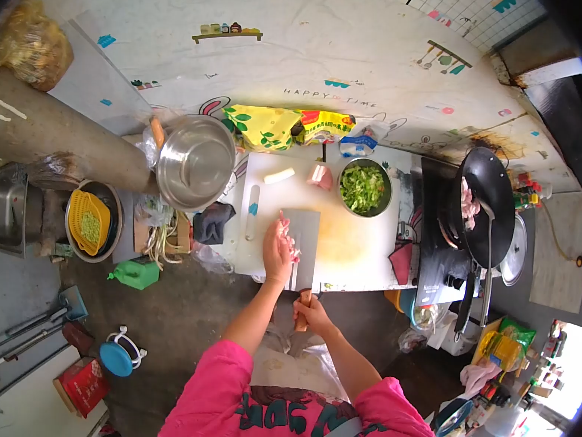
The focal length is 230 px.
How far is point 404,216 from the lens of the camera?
2.095 feet

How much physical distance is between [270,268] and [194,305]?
927 millimetres

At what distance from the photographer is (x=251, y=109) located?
40.3 centimetres

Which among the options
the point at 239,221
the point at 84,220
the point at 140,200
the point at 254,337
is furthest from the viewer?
the point at 140,200

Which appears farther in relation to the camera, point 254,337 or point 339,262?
point 339,262

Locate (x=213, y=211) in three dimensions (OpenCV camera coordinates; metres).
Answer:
(-0.191, -0.019, 0.547)

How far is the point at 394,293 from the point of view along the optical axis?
1.123m

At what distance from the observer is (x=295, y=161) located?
1.948 feet

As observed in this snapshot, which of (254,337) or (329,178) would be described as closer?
(254,337)

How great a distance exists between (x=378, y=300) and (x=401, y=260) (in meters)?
0.815

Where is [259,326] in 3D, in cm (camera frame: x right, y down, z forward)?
(-5.8, 20.3, 39.5)

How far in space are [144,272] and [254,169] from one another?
32.58 inches

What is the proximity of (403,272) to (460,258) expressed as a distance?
215 millimetres

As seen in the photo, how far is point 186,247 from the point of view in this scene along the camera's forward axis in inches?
38.62

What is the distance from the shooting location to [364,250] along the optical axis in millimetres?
599

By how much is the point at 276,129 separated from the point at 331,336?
1.563 ft

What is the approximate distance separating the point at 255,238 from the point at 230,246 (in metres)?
0.069

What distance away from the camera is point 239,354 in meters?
0.310

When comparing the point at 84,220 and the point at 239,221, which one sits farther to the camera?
the point at 84,220

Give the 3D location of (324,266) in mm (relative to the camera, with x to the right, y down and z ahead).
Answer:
(89, 125, 595)

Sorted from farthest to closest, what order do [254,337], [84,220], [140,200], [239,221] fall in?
[140,200] → [84,220] → [239,221] → [254,337]

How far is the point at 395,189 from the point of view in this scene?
2.063ft

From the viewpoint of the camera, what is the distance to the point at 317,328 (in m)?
0.504
